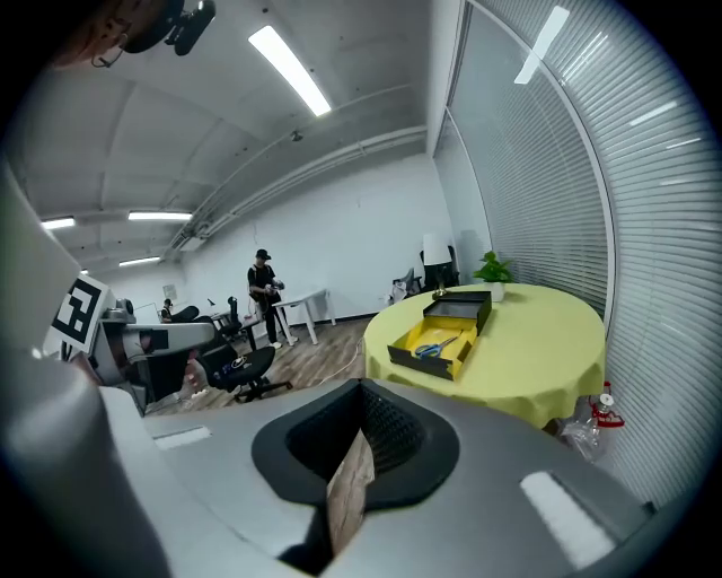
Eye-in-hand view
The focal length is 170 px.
(1) Compared with the spot at pixel (298, 219), is the spot at pixel (452, 303) closer to the camera? (Y/N)
Solution: Y.
(2) Compared with the spot at pixel (491, 317), is the spot at pixel (341, 228) closer to the camera? (Y/N)
Solution: N.
(3) Compared with the spot at pixel (417, 199), is the spot at pixel (376, 321) closer to the camera? (Y/N)
Solution: Y.
(4) Measure how far the spot at pixel (376, 321) and the spot at pixel (491, 317) are from each other. Report lengths in m. Just the number.
Solution: 0.52
(5) How far into the scene is the spot at pixel (420, 219), counting from the camera? Report lengths in m. Just the number.
Solution: 2.57
